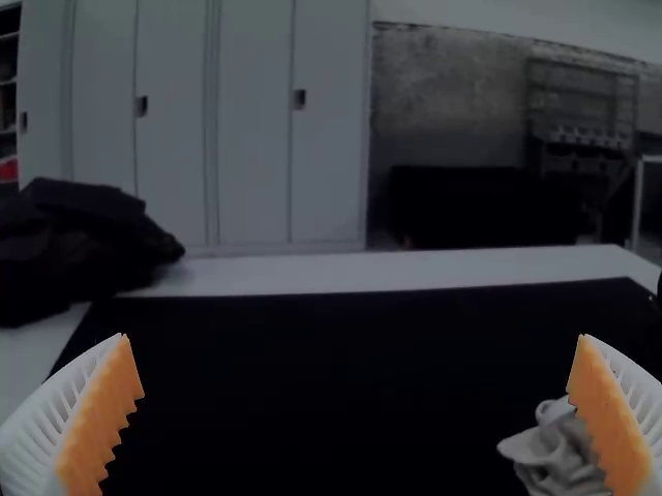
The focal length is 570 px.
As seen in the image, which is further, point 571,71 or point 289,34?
point 571,71

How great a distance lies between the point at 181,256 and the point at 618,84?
4.061 metres

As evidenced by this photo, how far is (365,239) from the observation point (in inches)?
145.07

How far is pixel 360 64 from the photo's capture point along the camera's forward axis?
10.906 feet

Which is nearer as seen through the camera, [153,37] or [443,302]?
[443,302]

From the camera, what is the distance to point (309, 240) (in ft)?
11.731

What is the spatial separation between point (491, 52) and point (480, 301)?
345.1 cm

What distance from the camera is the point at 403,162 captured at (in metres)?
4.035

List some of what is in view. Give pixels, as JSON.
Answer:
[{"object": "towel", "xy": [559, 456]}]

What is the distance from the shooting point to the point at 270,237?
11.602 feet

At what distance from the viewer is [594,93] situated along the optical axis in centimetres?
402.3

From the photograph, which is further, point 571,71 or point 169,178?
point 571,71

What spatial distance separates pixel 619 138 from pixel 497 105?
1.121 metres

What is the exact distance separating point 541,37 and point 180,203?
288.3 centimetres

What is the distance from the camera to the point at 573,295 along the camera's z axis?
3.060 ft

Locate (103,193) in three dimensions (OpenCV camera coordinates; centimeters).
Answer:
(-47.9, -12.0, 96.0)

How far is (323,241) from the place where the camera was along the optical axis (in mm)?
3592

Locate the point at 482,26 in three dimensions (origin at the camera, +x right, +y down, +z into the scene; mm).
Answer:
(896, -1709, 3799)
